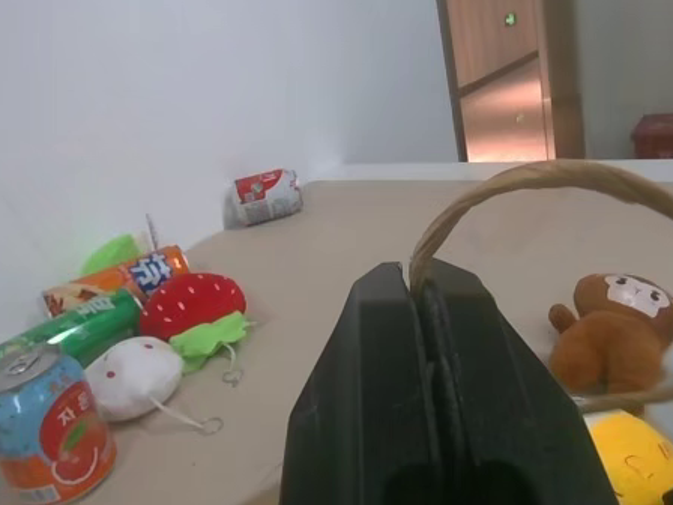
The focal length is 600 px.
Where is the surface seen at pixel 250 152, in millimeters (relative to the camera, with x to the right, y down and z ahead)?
(-125, -146, 864)

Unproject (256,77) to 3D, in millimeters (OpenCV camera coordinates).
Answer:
(-117, -255, 861)

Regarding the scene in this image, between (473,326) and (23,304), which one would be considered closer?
(473,326)

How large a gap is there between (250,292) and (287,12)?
1.614 feet

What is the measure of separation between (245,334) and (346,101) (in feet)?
2.028

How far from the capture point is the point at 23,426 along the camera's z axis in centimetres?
36.1

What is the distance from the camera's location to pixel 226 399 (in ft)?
1.465

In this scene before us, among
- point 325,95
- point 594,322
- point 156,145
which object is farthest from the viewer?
point 325,95

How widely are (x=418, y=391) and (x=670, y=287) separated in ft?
1.502

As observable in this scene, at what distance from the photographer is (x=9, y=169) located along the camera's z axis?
613 mm

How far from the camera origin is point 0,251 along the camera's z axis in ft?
2.002

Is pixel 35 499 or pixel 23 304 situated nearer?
pixel 35 499

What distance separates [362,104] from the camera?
1.062 metres

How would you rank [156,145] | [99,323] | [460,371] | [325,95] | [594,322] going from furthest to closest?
[325,95]
[156,145]
[99,323]
[594,322]
[460,371]

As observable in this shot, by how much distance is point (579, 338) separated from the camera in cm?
35.8

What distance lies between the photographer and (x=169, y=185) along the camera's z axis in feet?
2.506

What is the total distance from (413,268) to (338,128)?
94.9cm

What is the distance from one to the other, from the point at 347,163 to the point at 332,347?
978 millimetres

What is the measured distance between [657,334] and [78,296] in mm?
507

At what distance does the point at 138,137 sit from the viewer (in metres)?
0.726

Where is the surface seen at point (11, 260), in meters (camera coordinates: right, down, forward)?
(-0.337, 0.008, 0.618)

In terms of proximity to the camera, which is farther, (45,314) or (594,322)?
(45,314)

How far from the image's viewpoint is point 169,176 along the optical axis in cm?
76.3
